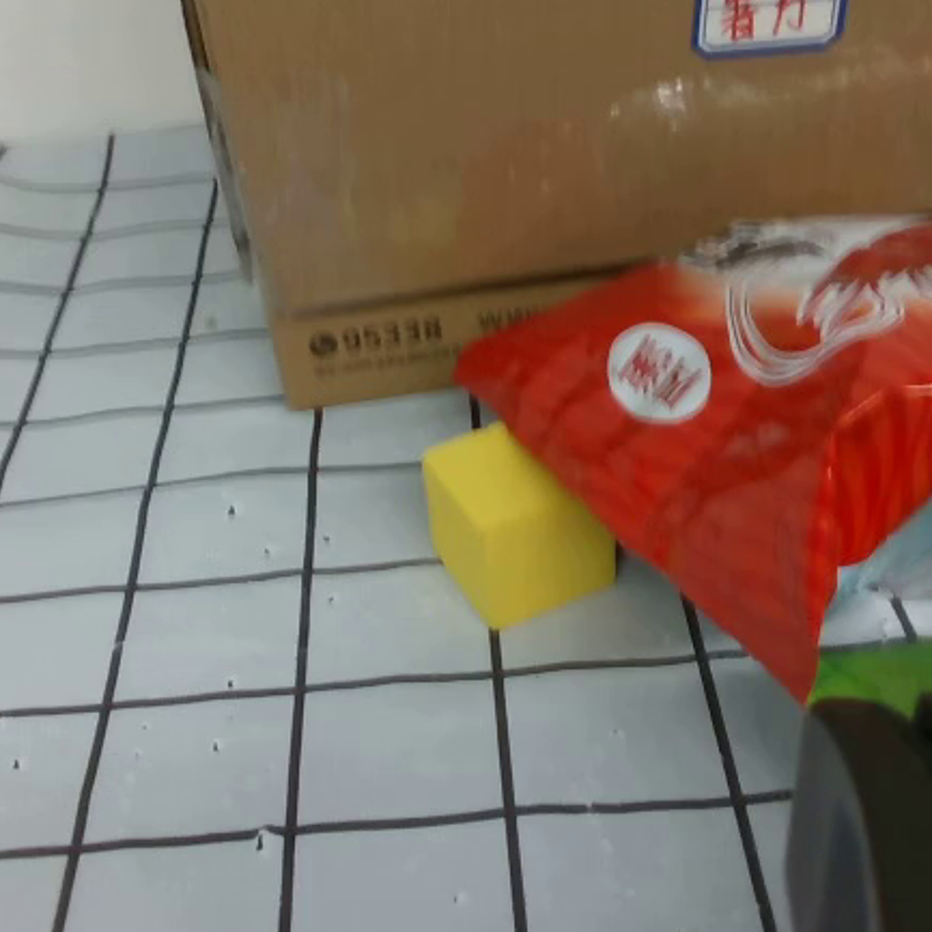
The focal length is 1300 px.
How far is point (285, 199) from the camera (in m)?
0.354
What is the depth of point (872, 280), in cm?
25.8
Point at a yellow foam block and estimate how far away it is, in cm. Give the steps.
Position in the image: (515, 528)
Endpoints: (475, 428), (552, 608)
Apparent size = √((552 - 475)² + (608 - 428)²) = 196 px
Physical size ≈ 5.0 cm
Distance = focal length · physical size / apparent size = 1300 · 5.0 / 196 = 33.2 cm
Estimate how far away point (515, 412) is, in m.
0.319
